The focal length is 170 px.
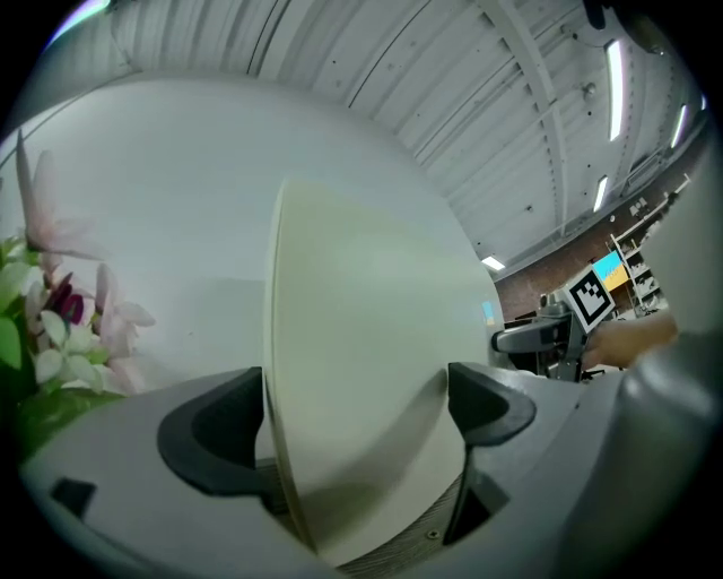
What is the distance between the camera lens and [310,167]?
30.0 cm

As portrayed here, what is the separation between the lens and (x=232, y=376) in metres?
0.06

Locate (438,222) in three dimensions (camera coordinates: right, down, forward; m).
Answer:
(0.270, -0.226, 0.545)

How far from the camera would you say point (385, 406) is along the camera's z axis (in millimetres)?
78

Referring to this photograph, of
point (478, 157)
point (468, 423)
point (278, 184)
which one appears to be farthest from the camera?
point (478, 157)

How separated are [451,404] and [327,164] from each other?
0.45m

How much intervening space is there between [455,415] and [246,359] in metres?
0.17

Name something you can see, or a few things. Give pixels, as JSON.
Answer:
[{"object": "flowers", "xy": [45, 328]}, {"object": "board", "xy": [362, 373]}]

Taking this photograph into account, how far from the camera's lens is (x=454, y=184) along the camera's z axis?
5.658ft

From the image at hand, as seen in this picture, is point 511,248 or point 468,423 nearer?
point 468,423

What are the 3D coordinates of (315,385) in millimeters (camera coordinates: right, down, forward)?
(-20, 44, 68)

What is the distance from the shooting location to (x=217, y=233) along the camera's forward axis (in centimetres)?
15.8

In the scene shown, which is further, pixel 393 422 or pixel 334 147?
pixel 334 147

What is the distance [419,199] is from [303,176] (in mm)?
424

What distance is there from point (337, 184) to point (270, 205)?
16.0 centimetres

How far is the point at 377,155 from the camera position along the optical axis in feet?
1.81

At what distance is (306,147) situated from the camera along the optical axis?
1.089 ft

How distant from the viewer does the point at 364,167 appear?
43.1 cm
